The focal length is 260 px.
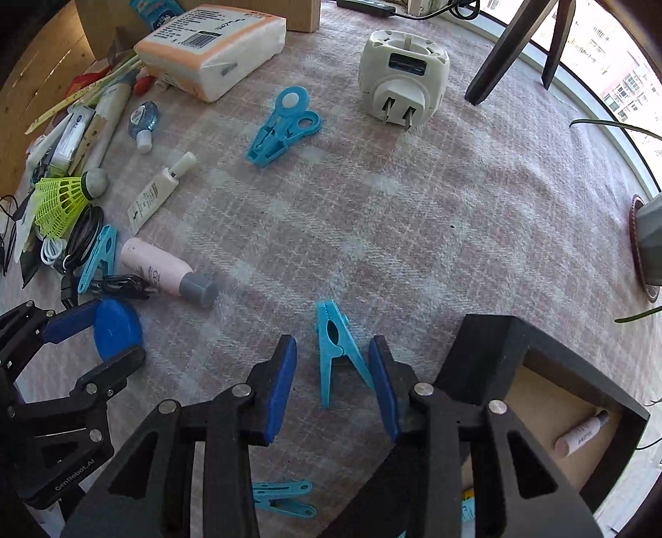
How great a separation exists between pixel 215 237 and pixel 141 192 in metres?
0.080

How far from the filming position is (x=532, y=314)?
12.1 cm

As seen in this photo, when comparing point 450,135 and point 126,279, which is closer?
point 126,279

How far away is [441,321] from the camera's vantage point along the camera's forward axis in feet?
0.402

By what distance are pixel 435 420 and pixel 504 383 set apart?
1.56 inches

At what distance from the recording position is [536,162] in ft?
0.424

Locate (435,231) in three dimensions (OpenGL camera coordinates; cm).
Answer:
(5.6, 2.4, -12.7)

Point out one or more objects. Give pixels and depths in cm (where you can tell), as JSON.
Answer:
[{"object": "light-blue clothespin", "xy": [335, 352], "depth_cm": 11.1}, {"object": "small tube", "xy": [581, 435]}, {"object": "black open box", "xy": [497, 331], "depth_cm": 8.9}, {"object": "white plug adapter", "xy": [404, 75], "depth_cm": 9.5}]

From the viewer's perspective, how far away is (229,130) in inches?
5.40

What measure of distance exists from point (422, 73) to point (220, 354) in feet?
0.599

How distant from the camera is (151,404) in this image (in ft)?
0.402

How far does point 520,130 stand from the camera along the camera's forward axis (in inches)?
5.19

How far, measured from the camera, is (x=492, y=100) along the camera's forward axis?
0.442 feet

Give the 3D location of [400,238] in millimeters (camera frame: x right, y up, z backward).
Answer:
(35, 20, -127)

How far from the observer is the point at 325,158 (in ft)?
0.435

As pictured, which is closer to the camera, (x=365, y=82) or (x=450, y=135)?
(x=365, y=82)

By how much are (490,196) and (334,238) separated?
9.9cm
